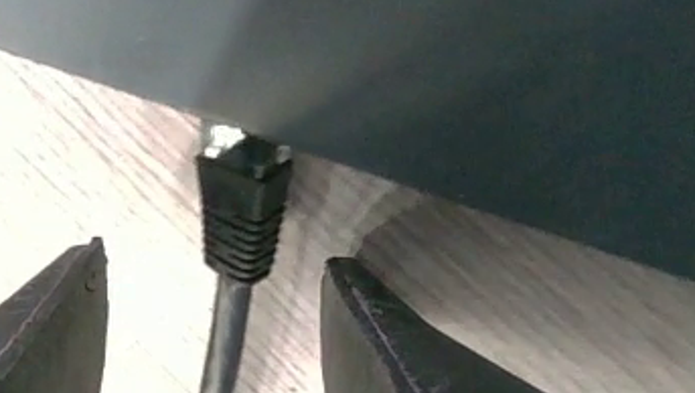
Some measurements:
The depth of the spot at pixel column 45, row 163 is 18.2cm.
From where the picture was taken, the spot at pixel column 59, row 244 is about 19.1cm away.
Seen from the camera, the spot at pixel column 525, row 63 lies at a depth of 9.3cm.
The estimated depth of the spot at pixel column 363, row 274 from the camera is 13.3cm.
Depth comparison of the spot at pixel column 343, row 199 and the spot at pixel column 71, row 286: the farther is the spot at pixel column 343, row 199.
